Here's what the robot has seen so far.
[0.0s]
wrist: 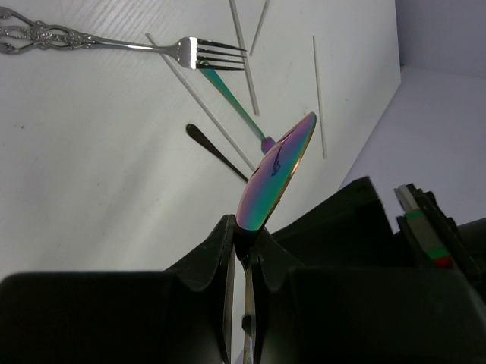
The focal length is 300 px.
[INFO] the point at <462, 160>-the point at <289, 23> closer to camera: the point at <289, 23>
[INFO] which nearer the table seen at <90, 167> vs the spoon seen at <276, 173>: the spoon
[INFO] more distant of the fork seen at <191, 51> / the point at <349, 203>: the fork seen at <191, 51>
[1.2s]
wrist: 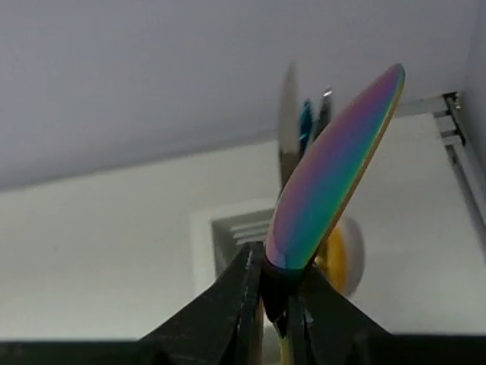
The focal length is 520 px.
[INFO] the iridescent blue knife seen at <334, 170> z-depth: 5 inches
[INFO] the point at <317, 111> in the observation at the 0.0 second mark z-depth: 19 inches
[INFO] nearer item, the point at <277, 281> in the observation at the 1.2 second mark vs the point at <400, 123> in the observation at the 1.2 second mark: the point at <277, 281> in the observation at the 1.2 second mark
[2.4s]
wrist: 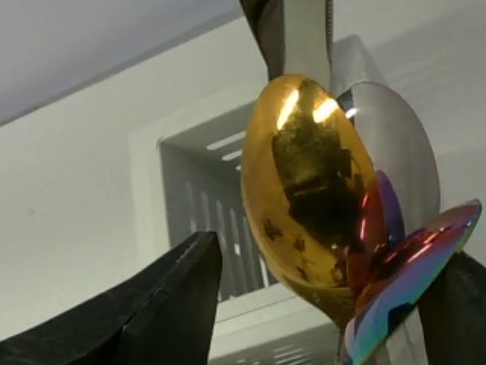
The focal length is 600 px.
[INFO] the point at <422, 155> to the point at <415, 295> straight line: 2 inches
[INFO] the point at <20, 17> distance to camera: 17 inches
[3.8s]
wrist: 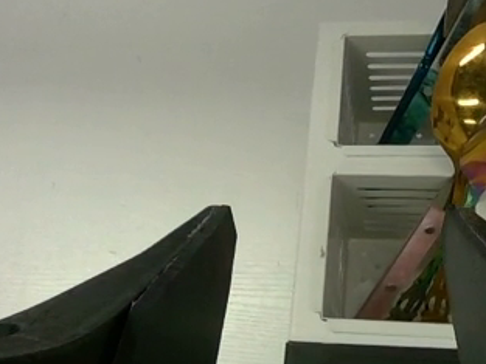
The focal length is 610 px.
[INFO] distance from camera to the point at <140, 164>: 20 inches
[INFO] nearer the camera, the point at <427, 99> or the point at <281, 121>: the point at <427, 99>
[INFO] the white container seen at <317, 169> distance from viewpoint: 13 inches
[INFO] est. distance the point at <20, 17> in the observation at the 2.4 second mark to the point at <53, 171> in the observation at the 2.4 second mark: 5 inches
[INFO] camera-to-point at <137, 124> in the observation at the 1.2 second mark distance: 23 inches
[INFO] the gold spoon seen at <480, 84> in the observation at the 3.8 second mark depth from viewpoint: 11 inches
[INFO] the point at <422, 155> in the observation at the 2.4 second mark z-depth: 6 inches
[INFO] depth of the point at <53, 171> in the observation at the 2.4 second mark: 19 inches
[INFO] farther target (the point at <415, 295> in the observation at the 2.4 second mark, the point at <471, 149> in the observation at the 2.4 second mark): the point at <471, 149> in the observation at the 2.4 second mark
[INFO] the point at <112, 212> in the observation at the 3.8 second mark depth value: 20 inches
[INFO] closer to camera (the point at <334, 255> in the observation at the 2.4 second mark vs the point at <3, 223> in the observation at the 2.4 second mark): the point at <334, 255> in the observation at the 2.4 second mark
